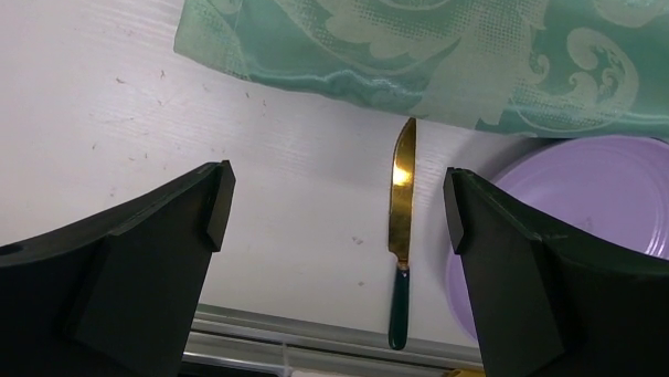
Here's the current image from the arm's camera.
From the end effector fingertips to the plate at (601, 206) it is 257 mm.
In the gripper's forward direction, the gap from the tips to the knife at (402, 222) measures 63 mm.
The left/right gap between the gripper fingers and the knife at (402, 222) measures 41 mm right.
